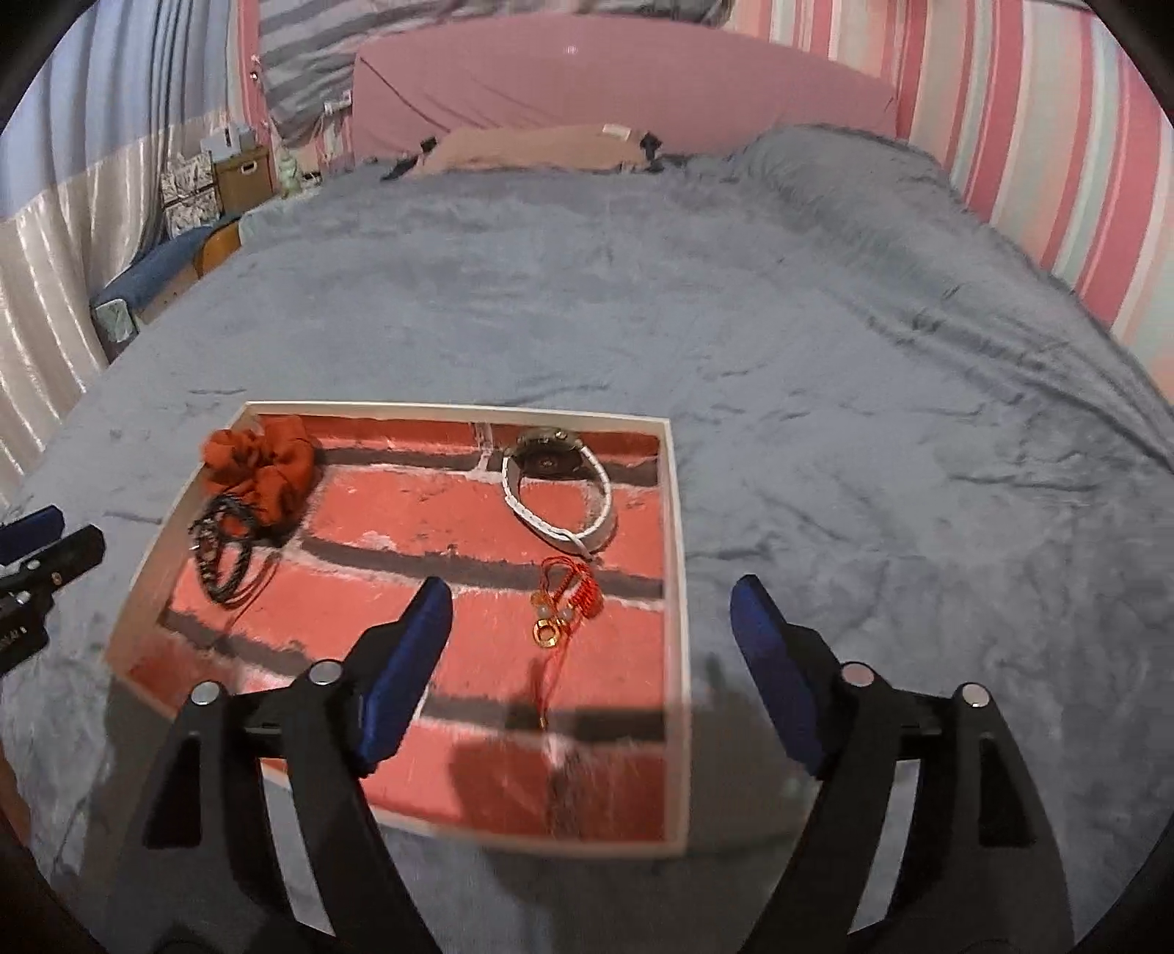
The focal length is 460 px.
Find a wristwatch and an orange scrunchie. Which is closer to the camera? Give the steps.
Wristwatch: pixel (544, 452), depth ≈ 26.5 cm
Orange scrunchie: pixel (266, 468), depth ≈ 24.1 cm
Depths: 24.1 < 26.5
Closer: orange scrunchie
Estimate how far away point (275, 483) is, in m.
0.236
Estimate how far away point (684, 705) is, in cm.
16.3
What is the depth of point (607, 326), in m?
0.425
